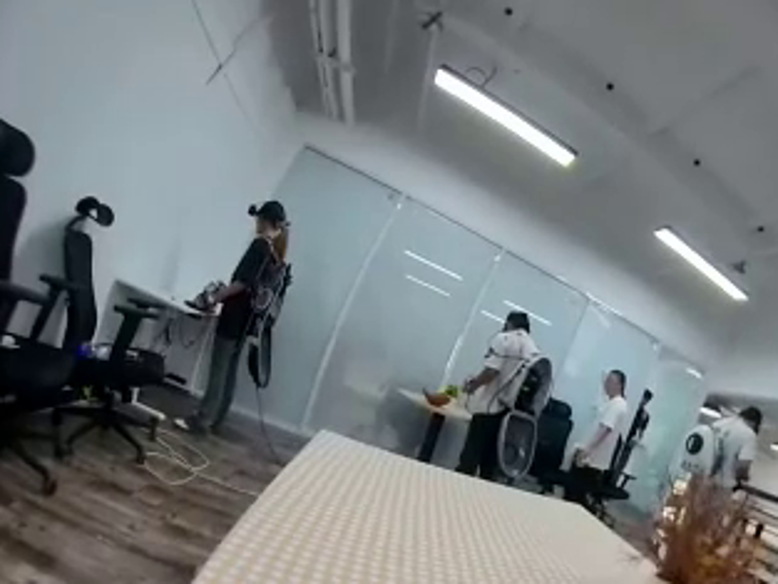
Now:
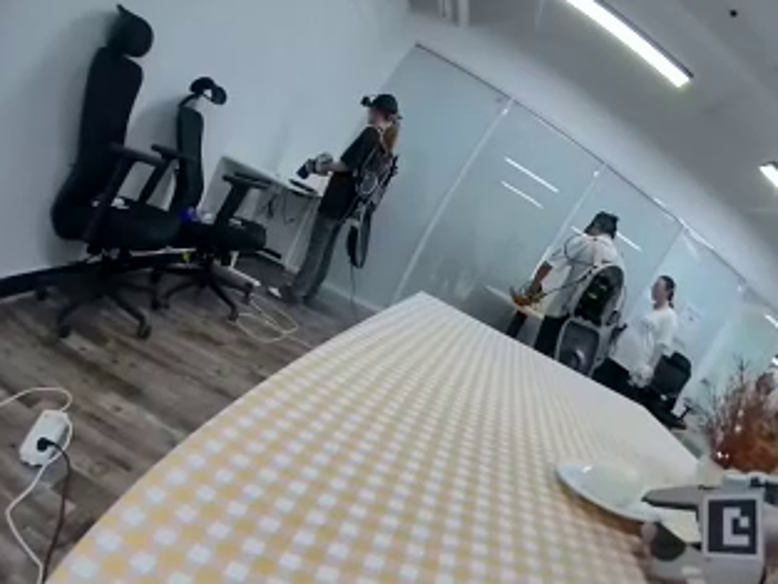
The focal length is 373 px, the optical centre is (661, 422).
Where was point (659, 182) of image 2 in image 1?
[560, 259]
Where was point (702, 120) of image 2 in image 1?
[591, 194]
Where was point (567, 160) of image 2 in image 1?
[466, 249]
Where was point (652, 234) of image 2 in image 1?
[561, 312]
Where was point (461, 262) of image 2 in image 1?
[370, 365]
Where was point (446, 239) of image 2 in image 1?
[352, 344]
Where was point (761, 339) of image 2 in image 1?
[685, 392]
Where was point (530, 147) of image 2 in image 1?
[427, 241]
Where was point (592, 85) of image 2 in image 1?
[482, 172]
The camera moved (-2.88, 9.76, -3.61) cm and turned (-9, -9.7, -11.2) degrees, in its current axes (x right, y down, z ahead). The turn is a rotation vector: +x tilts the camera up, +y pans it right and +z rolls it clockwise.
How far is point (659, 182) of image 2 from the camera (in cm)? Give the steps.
Same point in image 1: (560, 259)
Lens distortion: too large to triangulate
Depth by eye ≈ 353.4 cm
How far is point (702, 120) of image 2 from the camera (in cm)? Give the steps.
Same point in image 1: (591, 194)
Lens distortion: too large to triangulate
Depth by eye ≈ 337.5 cm
